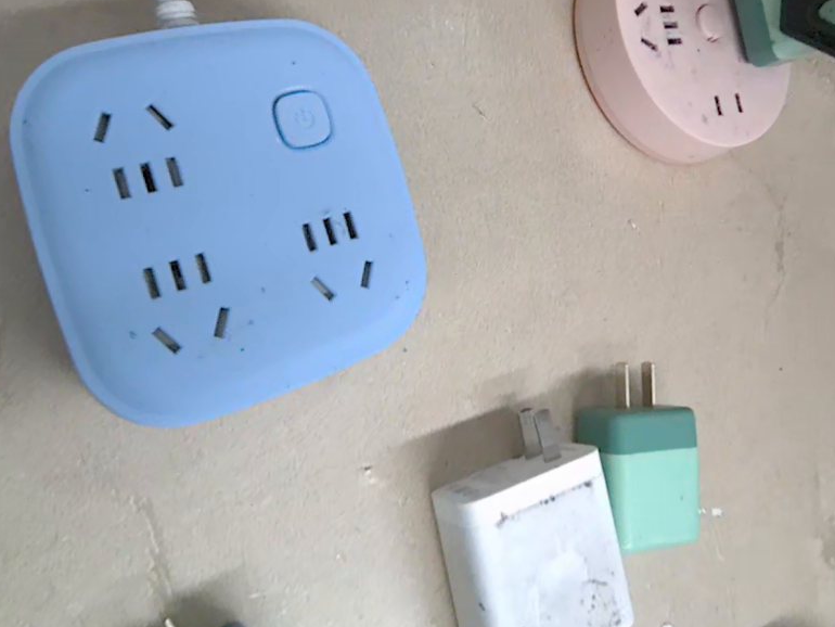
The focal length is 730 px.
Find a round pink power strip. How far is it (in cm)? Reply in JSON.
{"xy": [688, 98], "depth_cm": 29.4}
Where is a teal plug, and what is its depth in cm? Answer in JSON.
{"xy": [644, 437], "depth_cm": 26.1}
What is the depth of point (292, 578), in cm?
22.0
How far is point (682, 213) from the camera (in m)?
0.323
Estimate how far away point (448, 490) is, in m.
0.242
